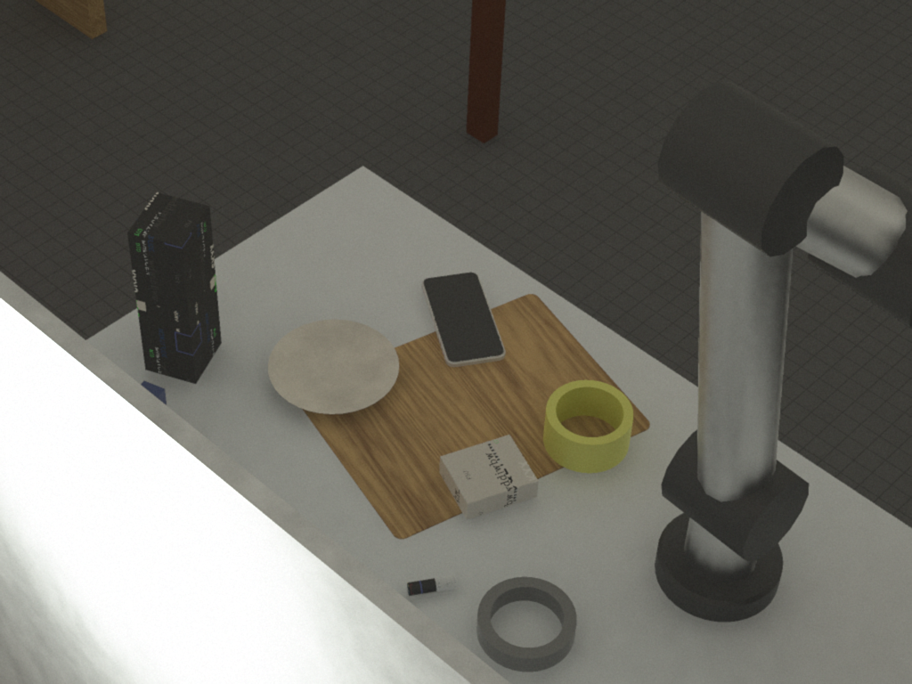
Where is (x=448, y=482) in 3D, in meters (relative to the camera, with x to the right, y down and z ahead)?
(-0.008, 0.154, 1.986)

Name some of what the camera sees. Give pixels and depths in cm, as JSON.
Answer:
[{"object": "battery", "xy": [431, 585], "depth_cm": 188.6}, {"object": "phone", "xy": [462, 320], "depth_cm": 216.6}]

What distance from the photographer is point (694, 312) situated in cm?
323.2

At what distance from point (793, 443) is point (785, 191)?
5.513 feet

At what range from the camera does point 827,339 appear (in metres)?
3.194

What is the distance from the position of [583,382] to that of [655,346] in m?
1.143

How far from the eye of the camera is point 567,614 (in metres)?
1.852

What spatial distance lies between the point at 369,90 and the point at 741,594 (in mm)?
2003

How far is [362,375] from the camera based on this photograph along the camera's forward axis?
2.103 m

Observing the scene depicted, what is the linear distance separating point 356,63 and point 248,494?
241.6 cm

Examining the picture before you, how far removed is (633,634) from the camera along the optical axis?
1.867 m

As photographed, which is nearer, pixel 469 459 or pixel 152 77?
pixel 469 459

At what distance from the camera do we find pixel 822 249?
1483 millimetres

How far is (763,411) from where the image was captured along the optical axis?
1660 mm

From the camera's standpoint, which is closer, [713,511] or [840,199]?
[840,199]

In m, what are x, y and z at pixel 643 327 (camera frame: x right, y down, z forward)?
(0.332, -0.026, 3.201)

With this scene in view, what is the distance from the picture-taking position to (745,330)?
155.8 cm

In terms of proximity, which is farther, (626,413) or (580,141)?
(580,141)
